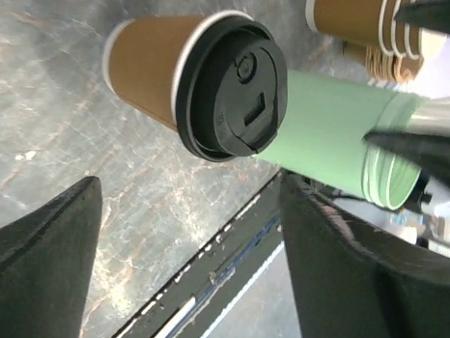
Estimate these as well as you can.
the round black sip lid distance from fingertips: 0.09m
